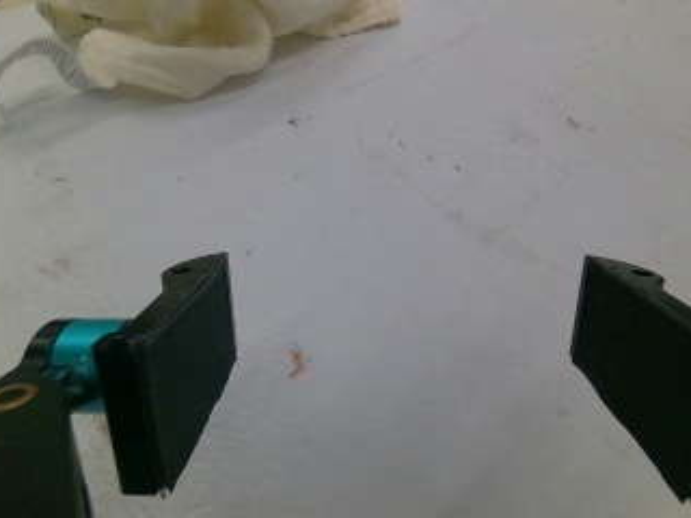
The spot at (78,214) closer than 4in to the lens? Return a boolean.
false
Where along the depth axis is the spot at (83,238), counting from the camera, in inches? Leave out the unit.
7.7
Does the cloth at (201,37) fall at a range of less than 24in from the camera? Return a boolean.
true
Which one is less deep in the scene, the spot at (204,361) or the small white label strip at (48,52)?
spot at (204,361)
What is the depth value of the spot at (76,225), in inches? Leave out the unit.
7.9
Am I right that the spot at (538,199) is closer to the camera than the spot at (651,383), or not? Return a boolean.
false
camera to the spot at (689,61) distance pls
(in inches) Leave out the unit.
11.7
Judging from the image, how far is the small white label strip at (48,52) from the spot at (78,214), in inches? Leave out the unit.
6.1
